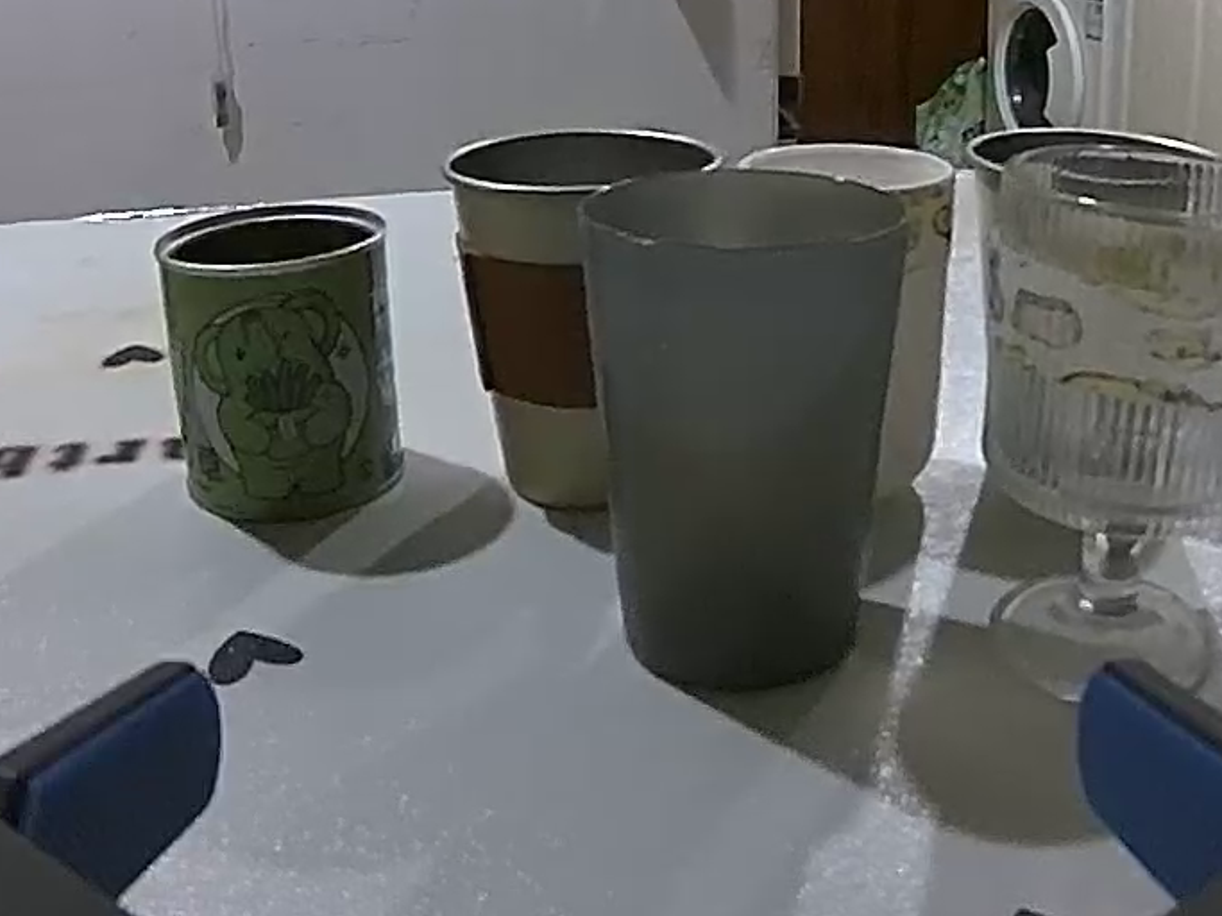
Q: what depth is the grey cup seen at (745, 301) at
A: I'd estimate 27.2 centimeters.
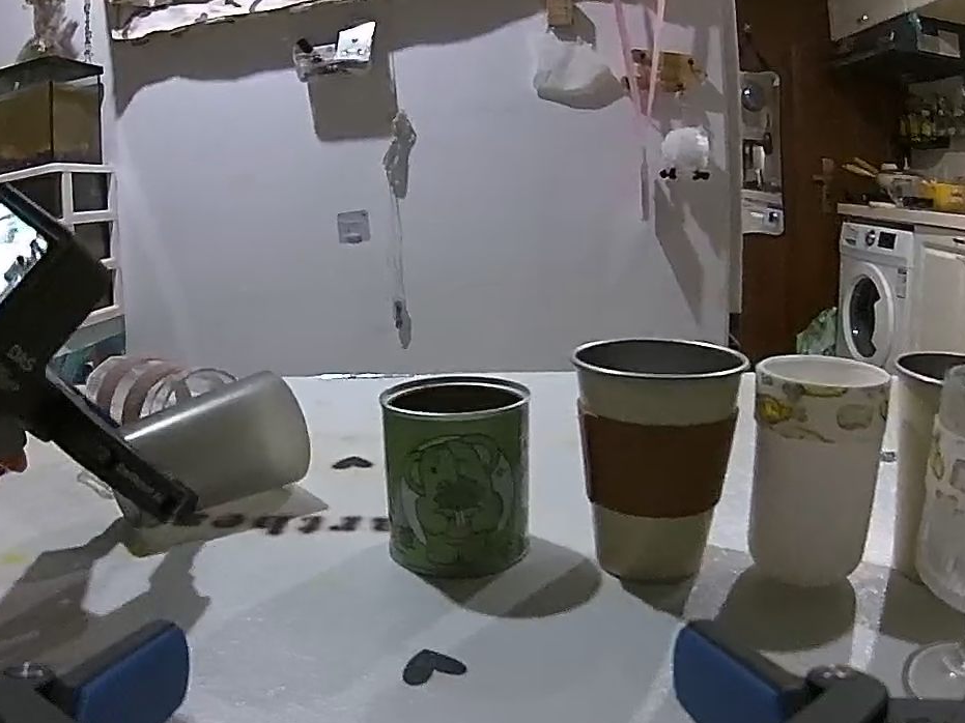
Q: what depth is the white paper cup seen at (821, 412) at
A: I'd estimate 29.0 centimeters.
